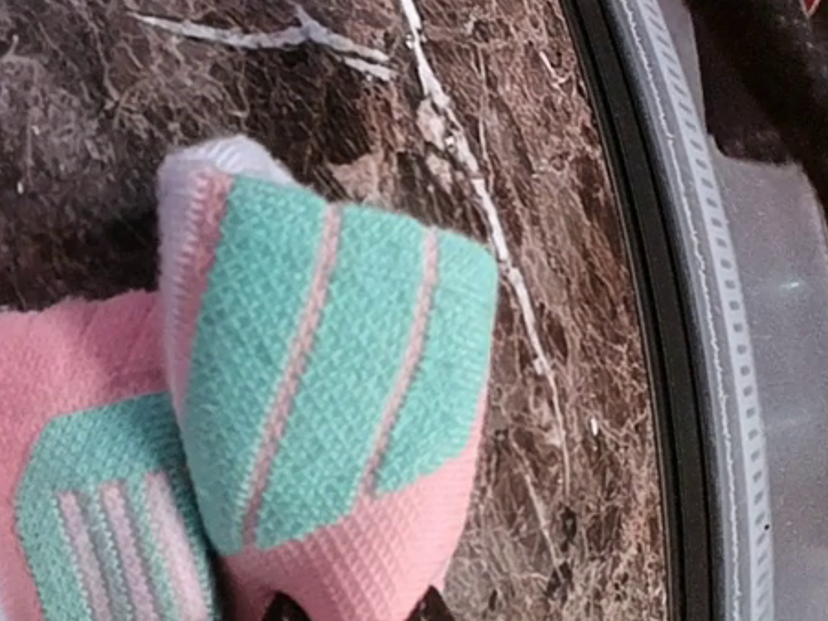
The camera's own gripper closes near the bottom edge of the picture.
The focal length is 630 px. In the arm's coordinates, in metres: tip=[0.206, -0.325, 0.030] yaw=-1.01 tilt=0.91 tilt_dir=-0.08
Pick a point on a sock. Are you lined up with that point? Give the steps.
Sock: pixel (327, 327)
Spot straight below the gripper: (284, 590)
Error right in the image ≈ -0.021 m, after correcting for the viewing angle (in raw pixels, the point is right of the landing spot)
Error up in the image ≈ 0.042 m
Image right, in the arm's axes = (cos(yaw), sin(yaw)) = (cos(-1.01), sin(-1.01)) = (0.532, -0.847)
Image up, in the arm's axes = (-sin(yaw), cos(yaw)) = (0.847, 0.532)
Move = error right * image right + error up * image up = -0.021 * (0.532, -0.847) + 0.042 * (0.847, 0.532) = (0.024, 0.040) m
Target = tip + move = (0.206, -0.325) + (0.024, 0.040) = (0.230, -0.285) m
Distance to move = sqrt(0.024^2 + 0.040^2) = 0.047 m
Lined up (within 0.02 m)? 0.047 >= 0.02, so no
